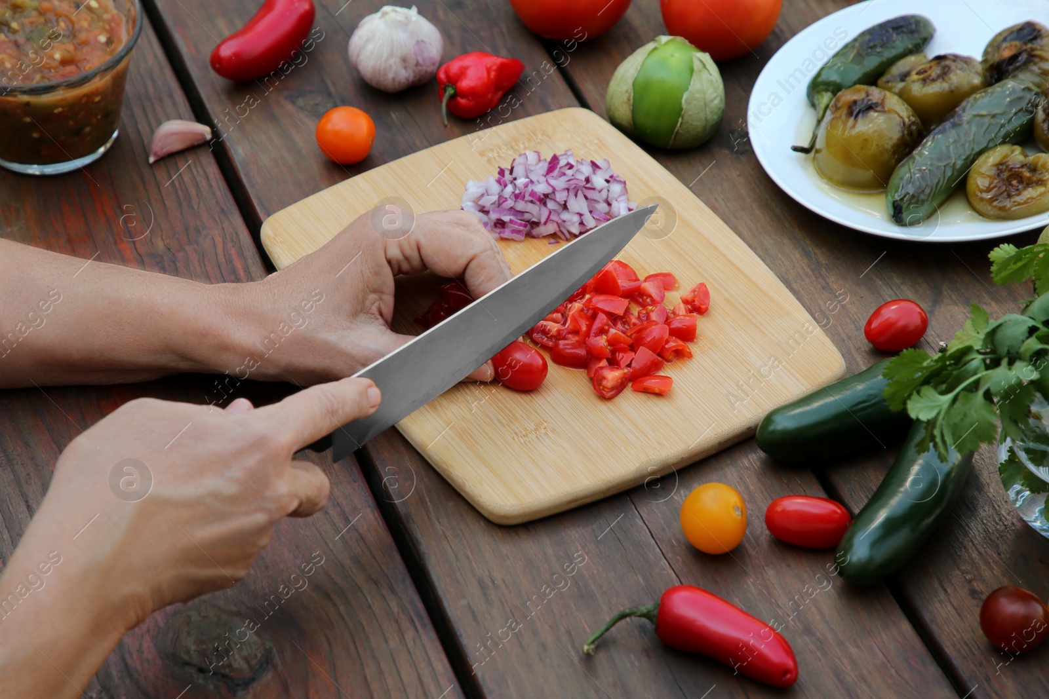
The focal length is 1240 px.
Input: Tell me how far it is between the red chili pepper near (716, 633) and the yellow cherry tomato near (713, 518). Tell me briefly.
Output: 5.2 centimeters
Input: Need depth of the red cherry tomato near (807, 521) from the camera. Tell me briefly.
Output: Depth: 54.1 centimeters.
Input: What's the camera's distance to the yellow cherry tomato near (713, 518)? Tell me briefly.
Output: Looks like 53.6 centimeters.
